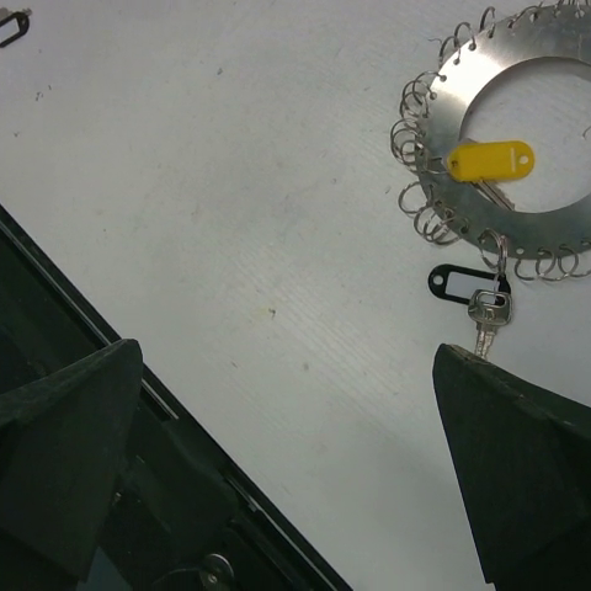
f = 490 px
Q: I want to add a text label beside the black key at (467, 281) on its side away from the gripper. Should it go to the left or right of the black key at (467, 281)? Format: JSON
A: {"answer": "right"}
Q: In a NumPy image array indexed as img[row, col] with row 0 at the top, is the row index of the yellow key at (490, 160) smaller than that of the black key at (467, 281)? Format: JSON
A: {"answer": "yes"}
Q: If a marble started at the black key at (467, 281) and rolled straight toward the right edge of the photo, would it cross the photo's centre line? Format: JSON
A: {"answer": "no"}
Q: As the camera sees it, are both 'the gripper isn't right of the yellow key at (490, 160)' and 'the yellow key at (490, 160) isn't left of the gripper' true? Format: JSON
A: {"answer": "yes"}
